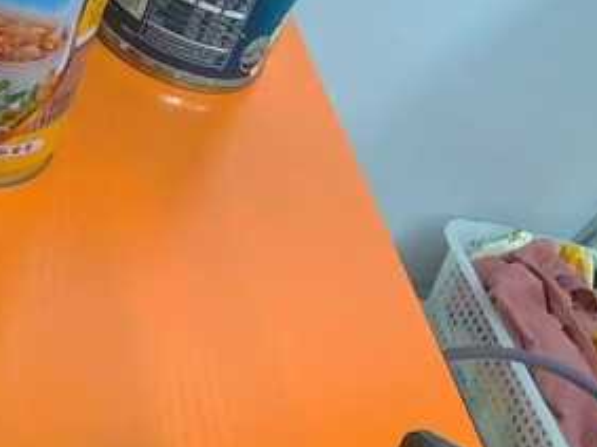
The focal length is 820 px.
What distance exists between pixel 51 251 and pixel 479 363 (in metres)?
0.622

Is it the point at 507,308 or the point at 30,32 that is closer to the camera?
the point at 30,32

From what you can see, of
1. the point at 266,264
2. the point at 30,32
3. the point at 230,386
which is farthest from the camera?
the point at 266,264

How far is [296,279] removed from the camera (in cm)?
29.2

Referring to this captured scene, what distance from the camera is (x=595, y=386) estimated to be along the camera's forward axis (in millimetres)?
768

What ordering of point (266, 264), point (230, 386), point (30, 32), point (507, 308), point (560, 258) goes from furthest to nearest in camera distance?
point (560, 258) → point (507, 308) → point (266, 264) → point (230, 386) → point (30, 32)

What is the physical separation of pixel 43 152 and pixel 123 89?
76 millimetres

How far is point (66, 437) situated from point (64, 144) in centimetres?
12.2

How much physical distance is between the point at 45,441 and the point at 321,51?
561mm

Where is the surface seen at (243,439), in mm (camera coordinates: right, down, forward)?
(-15, 61, 228)

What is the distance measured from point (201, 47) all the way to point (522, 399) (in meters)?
0.518

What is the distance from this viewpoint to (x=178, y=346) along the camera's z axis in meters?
0.242

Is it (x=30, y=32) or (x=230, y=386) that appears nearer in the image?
(x=30, y=32)

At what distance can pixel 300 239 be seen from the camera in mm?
310

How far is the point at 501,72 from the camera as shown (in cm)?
79.8

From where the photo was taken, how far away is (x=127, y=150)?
30.0 centimetres

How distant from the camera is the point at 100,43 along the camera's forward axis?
1.130 ft

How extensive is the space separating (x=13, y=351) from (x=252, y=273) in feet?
0.313

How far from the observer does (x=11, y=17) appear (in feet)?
0.700

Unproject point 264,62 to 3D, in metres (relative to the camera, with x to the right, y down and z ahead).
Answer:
(-0.016, -0.069, 0.369)

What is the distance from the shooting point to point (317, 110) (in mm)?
387

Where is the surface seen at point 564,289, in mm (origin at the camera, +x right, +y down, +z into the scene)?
(247, 66, 821)

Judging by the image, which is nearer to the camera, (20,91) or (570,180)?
(20,91)
